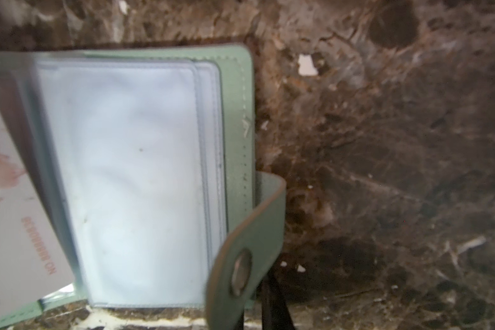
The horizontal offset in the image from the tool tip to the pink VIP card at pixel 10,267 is 3.5 in left.
